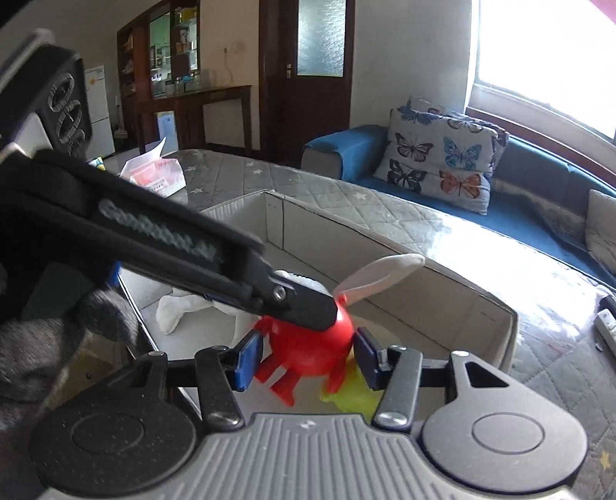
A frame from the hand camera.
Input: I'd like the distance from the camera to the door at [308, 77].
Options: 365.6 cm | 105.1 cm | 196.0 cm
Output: 196.0 cm
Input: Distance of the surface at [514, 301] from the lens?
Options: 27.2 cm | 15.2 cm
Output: 27.2 cm
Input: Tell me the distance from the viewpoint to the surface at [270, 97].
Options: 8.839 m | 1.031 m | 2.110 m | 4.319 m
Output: 2.110 m
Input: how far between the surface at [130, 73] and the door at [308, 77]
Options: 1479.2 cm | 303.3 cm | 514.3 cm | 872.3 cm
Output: 303.3 cm
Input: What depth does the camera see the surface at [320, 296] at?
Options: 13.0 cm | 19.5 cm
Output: 13.0 cm
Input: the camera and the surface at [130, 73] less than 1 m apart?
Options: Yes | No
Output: No
